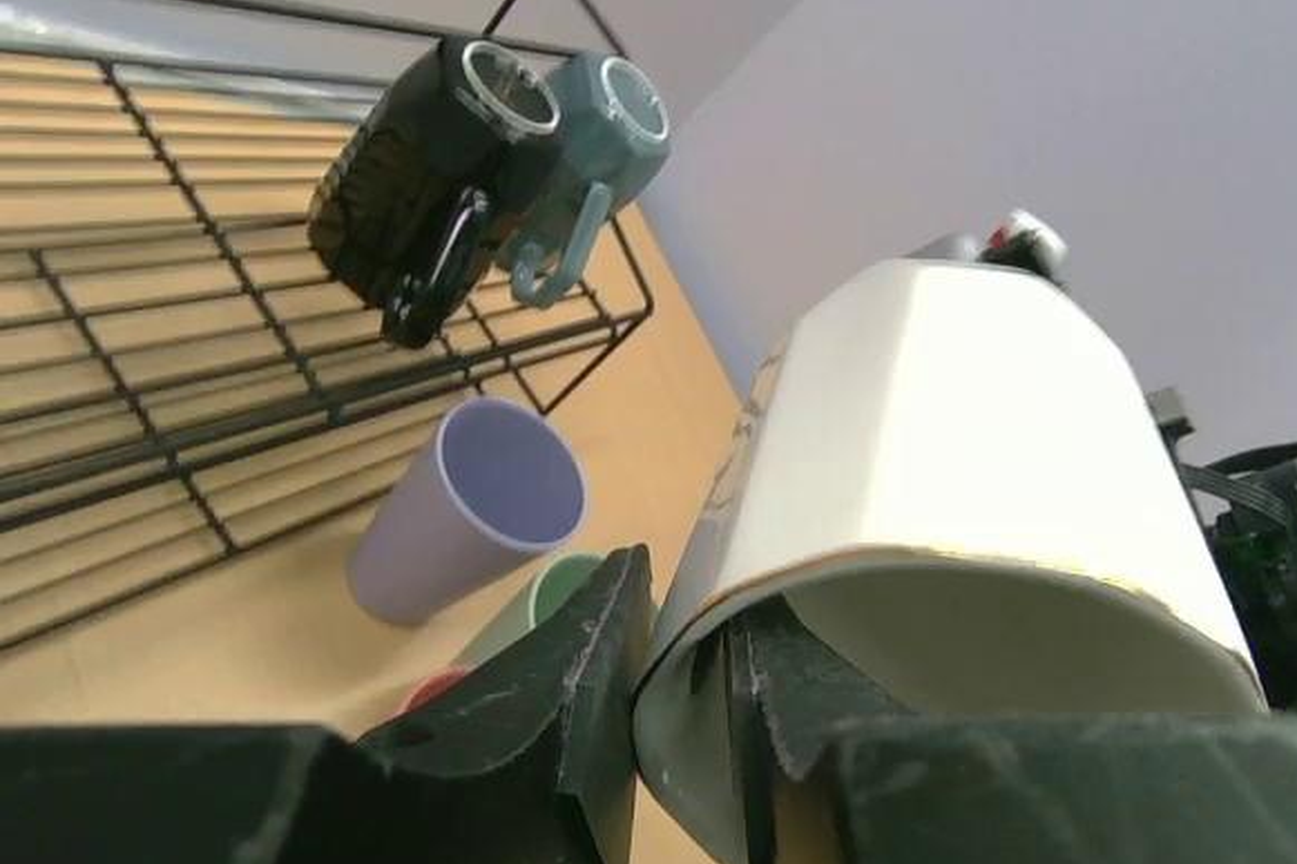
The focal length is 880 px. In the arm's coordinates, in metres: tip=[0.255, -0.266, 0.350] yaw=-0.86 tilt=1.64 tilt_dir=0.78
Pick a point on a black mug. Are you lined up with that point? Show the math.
Black mug: at (449, 161)
Spot straight below the gripper: (686, 569)
Gap right in the image ~ -0.047 m
Gap up in the image ~ 0.248 m
Image right, in the arm's axes = (cos(yaw), sin(yaw)) = (cos(-0.86), sin(-0.86)) = (0.652, -0.758)
Image up, in the arm's axes = (-sin(yaw), cos(yaw)) = (0.758, 0.652)
Move = gap right * image right + gap up * image up = -0.047 * (0.652, -0.758) + 0.248 * (0.758, 0.652) = (0.157, 0.197) m
New position = tip + move = (0.255, -0.266) + (0.157, 0.197) = (0.412, -0.069) m
Distance to move = sqrt(0.157**2 + 0.197**2) = 0.252 m
Lined up (within 0.02 m)? 0.252 >= 0.02, so no
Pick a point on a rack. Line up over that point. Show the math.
Rack: at (206, 400)
Spot straight below the gripper: (686, 569)
Gap right in the image ~ -0.076 m
Gap up in the image ~ 0.267 m
Image right, in the arm's axes = (cos(yaw), sin(yaw)) = (cos(-0.86), sin(-0.86)) = (0.652, -0.758)
Image up, in the arm's axes = (-sin(yaw), cos(yaw)) = (0.758, 0.652)
Move = gap right * image right + gap up * image up = -0.076 * (0.652, -0.758) + 0.267 * (0.758, 0.652) = (0.153, 0.232) m
New position = tip + move = (0.255, -0.266) + (0.153, 0.232) = (0.408, -0.034) m
Distance to move = sqrt(0.153**2 + 0.232**2) = 0.278 m
Lined up already (within 0.02 m)? 0.278 >= 0.02, so no
